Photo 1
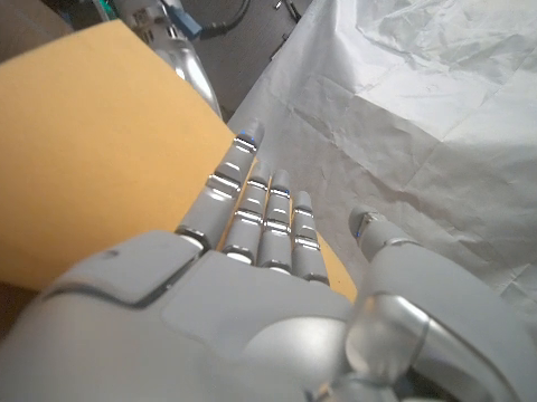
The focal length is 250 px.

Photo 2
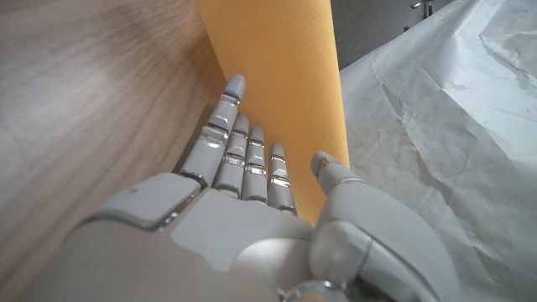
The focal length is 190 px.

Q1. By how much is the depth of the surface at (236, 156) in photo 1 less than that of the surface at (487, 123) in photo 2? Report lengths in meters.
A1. 0.298

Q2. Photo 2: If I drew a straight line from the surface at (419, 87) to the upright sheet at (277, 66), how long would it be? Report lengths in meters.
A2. 0.651

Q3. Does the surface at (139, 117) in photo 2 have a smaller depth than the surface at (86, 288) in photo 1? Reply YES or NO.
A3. NO.

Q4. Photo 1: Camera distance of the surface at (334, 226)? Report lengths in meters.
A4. 0.593

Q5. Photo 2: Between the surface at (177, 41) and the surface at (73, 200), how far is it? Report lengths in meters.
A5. 0.136

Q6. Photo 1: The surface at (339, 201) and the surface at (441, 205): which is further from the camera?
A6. surface at (339, 201)

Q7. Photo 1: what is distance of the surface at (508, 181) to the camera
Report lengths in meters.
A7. 0.386

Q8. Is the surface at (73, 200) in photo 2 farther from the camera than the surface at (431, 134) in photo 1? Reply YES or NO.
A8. NO.

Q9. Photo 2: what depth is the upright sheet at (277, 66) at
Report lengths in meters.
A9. 0.143

